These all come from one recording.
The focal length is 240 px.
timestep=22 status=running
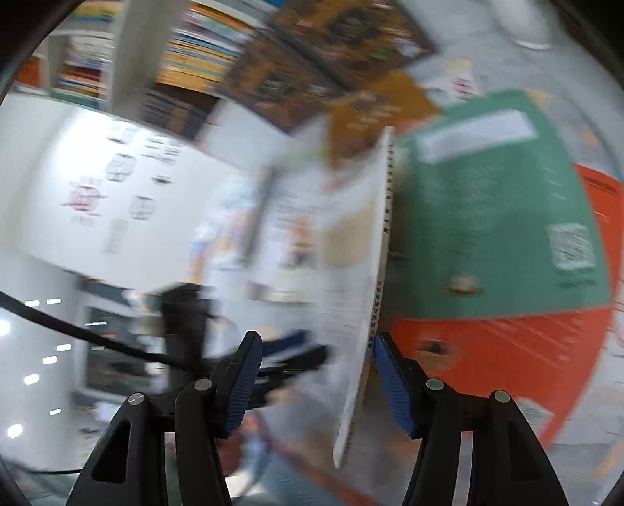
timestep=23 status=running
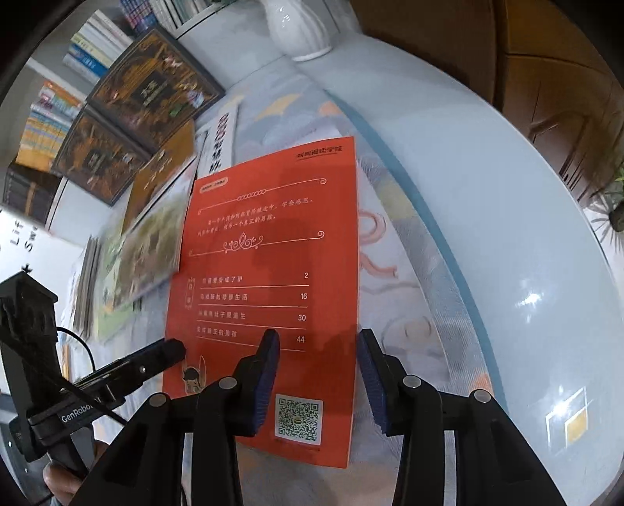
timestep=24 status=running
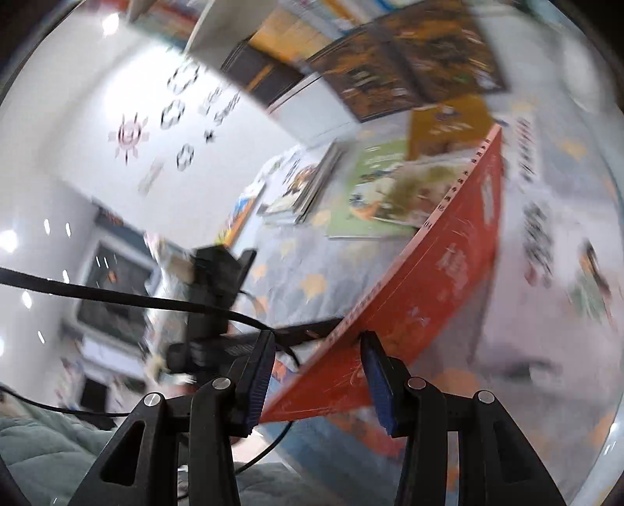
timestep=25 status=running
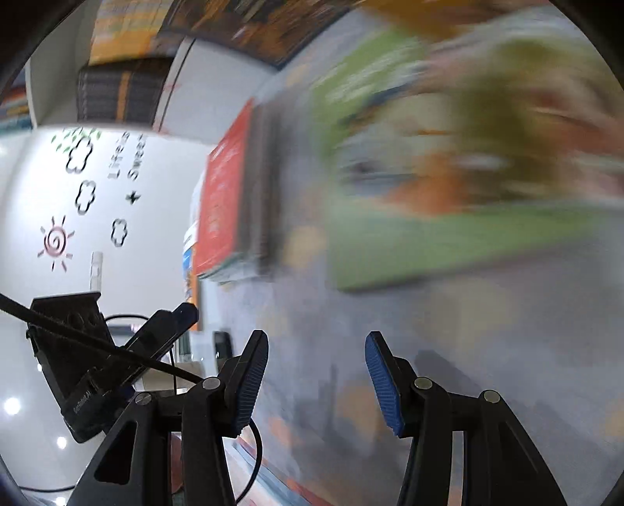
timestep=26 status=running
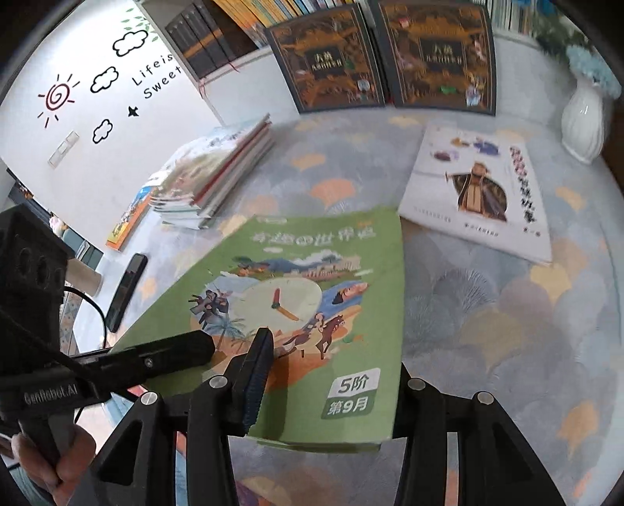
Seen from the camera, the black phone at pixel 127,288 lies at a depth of 34 cm.
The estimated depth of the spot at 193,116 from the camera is 140 cm.
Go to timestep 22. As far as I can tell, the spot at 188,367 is 16 cm from the camera.
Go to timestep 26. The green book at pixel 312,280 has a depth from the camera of 18 cm.
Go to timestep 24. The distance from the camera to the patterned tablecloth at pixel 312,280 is 40 cm.
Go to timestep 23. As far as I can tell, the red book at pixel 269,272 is 17 cm from the camera.
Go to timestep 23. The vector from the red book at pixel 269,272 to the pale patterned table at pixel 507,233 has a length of 18 cm.
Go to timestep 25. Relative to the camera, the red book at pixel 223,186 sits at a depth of 27 cm.
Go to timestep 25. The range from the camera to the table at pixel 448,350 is 12 cm.
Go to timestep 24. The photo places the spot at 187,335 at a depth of 19 cm.
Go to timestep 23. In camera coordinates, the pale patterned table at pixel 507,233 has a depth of 13 cm.
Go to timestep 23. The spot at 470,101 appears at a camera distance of 17 cm.
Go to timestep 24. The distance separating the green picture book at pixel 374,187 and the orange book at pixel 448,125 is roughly 19 cm.
